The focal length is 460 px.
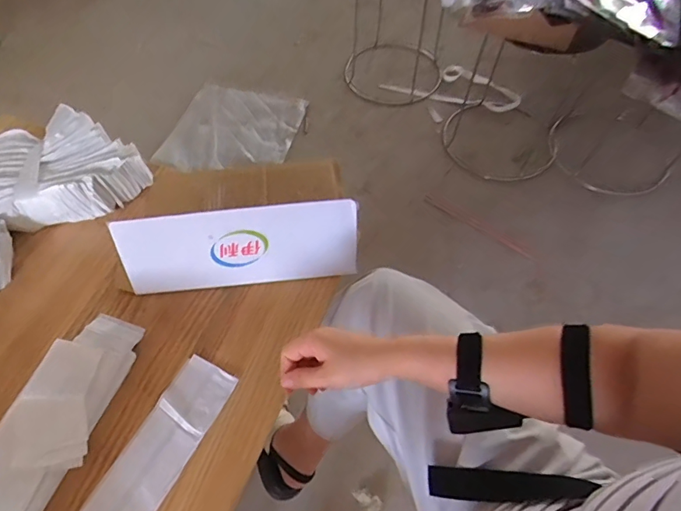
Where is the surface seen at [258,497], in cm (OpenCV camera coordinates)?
(-17.7, 52.0, 97.9)

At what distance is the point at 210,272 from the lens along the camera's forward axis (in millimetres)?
659

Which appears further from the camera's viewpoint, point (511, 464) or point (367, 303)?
point (367, 303)

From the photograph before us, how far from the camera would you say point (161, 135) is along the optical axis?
163.4cm

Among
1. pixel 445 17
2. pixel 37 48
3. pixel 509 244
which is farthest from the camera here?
pixel 37 48

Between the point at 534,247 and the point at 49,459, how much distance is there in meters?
1.194

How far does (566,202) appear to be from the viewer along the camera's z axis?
1436 mm

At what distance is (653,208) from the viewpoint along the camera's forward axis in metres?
1.408

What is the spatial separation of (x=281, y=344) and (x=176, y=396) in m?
0.155

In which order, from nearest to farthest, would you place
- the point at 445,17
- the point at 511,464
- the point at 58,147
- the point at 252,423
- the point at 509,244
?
the point at 511,464 < the point at 252,423 < the point at 58,147 < the point at 509,244 < the point at 445,17

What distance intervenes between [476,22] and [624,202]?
0.734 m

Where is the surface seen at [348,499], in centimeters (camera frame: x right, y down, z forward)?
(1.6, 51.8, 98.4)

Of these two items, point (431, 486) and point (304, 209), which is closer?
point (431, 486)

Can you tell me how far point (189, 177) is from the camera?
79.8 centimetres

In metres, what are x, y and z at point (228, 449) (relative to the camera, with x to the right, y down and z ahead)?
(-0.140, 0.240, 0.562)

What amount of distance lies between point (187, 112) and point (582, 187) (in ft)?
4.222

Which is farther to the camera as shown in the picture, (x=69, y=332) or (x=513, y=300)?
(x=513, y=300)

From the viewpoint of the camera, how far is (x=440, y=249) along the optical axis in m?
1.351

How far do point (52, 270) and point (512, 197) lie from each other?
1.258 meters

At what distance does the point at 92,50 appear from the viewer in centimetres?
182.8

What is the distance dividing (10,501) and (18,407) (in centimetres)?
10.7

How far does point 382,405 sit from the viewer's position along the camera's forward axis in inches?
23.82

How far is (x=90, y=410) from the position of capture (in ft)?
1.825
